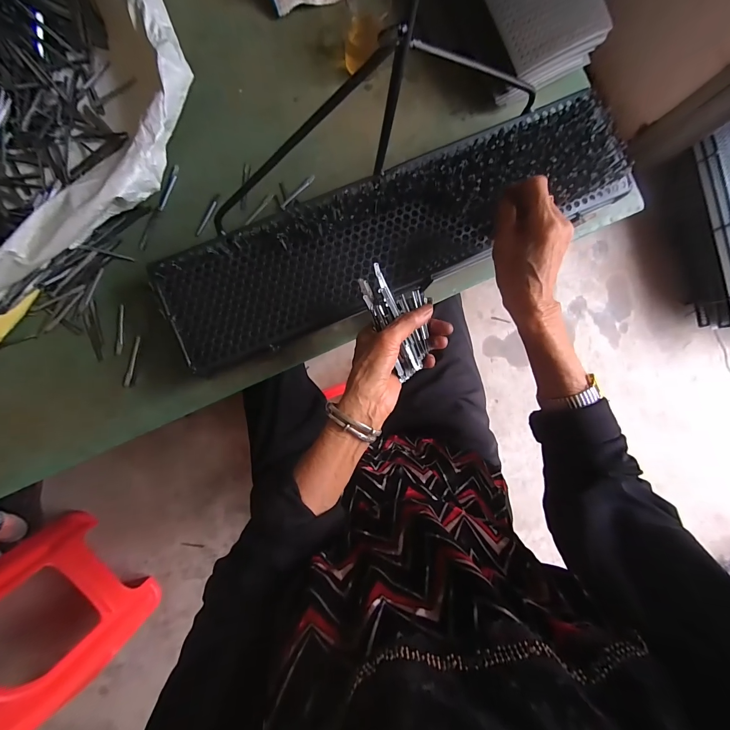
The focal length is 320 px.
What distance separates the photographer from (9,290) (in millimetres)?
413

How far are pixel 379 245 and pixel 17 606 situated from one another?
1.414 metres

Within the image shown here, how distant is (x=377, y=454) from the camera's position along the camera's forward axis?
1.460ft

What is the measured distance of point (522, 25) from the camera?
45.2 cm

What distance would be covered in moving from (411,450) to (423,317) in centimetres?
21.4

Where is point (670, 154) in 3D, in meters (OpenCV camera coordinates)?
(1.028, -0.709, 1.078)

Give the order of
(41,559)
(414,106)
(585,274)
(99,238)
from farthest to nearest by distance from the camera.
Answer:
(585,274), (41,559), (414,106), (99,238)

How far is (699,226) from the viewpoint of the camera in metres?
1.058

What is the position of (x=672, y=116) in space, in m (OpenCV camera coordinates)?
(0.983, -0.795, 1.026)

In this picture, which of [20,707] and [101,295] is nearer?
[101,295]

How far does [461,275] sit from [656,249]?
127.7 centimetres

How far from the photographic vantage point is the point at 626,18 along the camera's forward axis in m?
0.989

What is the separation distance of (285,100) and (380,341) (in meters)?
0.410

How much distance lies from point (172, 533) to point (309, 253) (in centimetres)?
101.8

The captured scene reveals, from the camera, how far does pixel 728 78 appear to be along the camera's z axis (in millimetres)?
887

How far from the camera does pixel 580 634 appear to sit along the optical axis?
0.633ft

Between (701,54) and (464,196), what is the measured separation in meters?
1.178

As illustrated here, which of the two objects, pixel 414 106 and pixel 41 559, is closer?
pixel 414 106

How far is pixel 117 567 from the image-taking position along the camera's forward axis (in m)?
0.981

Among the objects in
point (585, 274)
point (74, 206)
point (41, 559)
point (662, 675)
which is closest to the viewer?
point (662, 675)

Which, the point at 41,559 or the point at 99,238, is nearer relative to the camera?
the point at 99,238

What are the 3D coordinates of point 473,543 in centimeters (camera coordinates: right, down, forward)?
(10.0, 16.5, 29.7)

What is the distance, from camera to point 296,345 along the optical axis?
17.61 inches
